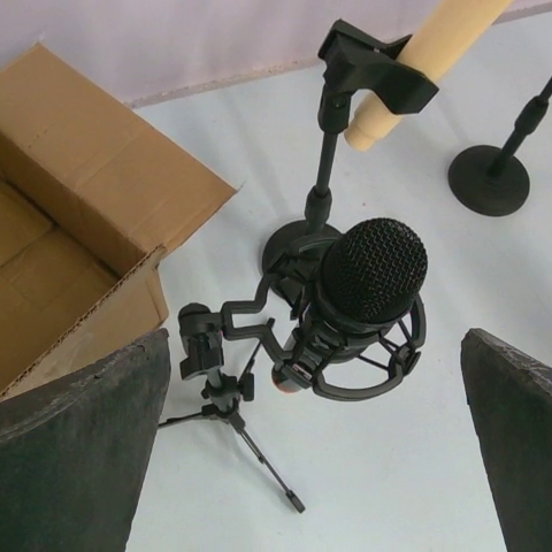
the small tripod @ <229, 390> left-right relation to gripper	left
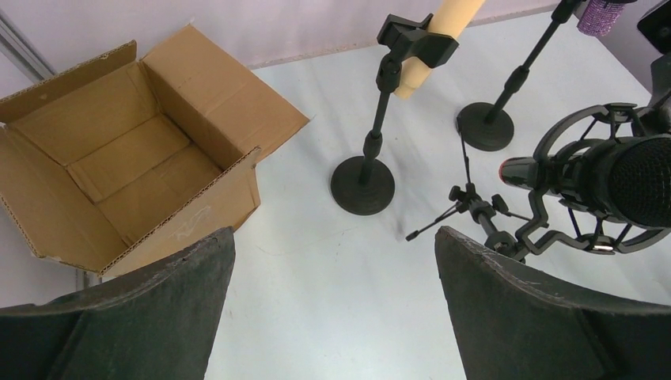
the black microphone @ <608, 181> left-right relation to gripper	right
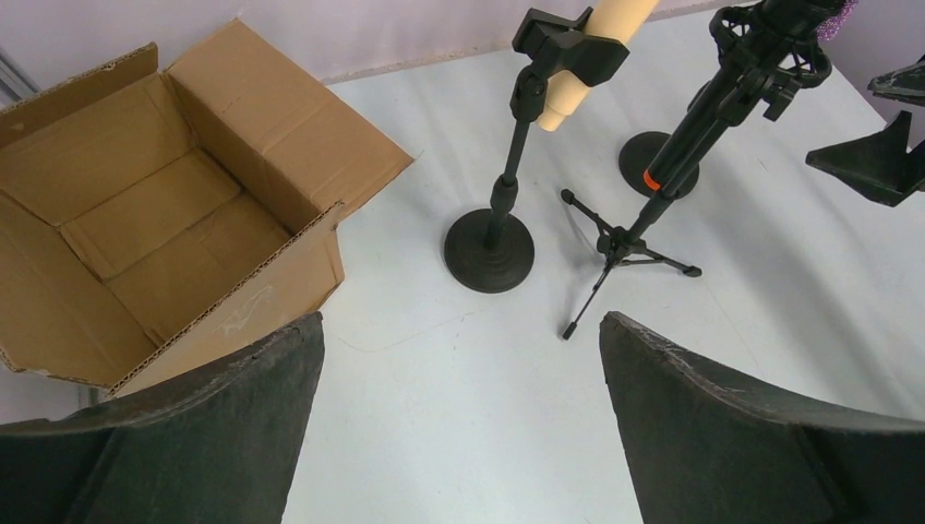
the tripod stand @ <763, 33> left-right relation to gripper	right
